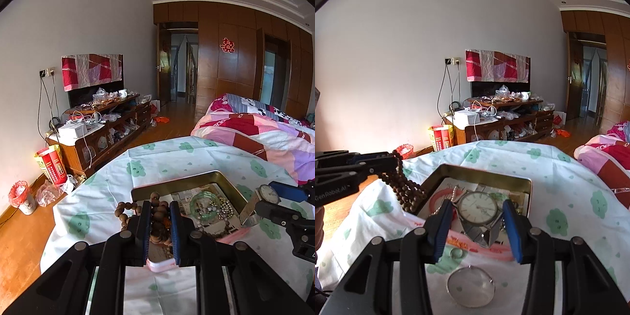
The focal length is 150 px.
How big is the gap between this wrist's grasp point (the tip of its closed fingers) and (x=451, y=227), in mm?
138

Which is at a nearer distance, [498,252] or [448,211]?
[448,211]

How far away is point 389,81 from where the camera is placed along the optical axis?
1.147 metres

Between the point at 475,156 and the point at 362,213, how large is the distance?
0.332 meters

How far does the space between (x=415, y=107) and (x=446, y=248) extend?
4.857 ft

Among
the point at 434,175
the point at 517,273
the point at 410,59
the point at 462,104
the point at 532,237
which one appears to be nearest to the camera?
the point at 532,237

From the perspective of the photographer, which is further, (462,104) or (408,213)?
(462,104)

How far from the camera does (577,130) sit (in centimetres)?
234.8

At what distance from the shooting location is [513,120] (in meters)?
1.533

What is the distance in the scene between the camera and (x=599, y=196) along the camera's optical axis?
23.4 centimetres

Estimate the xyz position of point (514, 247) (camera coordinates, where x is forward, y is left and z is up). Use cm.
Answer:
(7.2, -2.4, -5.1)

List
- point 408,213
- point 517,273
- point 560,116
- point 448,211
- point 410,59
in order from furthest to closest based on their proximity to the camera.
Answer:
point 560,116
point 410,59
point 408,213
point 517,273
point 448,211

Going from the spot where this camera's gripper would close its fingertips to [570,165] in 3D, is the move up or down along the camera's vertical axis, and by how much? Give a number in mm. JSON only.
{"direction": "up", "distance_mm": 24}

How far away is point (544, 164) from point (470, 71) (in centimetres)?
131.8

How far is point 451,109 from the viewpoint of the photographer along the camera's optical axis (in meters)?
1.577

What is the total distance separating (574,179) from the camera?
299 mm

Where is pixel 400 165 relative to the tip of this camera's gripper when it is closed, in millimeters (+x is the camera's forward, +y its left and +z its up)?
(49, 97, 34)

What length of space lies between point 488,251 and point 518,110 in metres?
1.763

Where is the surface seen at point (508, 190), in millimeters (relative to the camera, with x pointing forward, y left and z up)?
(302, -76, -69)

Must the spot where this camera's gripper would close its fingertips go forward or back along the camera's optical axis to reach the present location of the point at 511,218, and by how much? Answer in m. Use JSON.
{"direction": "back", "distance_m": 0.037}

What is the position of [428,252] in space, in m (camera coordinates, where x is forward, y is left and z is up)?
(0.063, 0.023, -0.048)

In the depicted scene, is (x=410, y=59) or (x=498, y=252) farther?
(x=410, y=59)

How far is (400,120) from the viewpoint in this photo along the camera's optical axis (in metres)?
1.386

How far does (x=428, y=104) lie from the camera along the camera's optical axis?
1455 mm

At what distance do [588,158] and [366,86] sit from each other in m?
1.744

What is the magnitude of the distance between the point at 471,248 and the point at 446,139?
4.381 feet

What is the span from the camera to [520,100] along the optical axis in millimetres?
1430
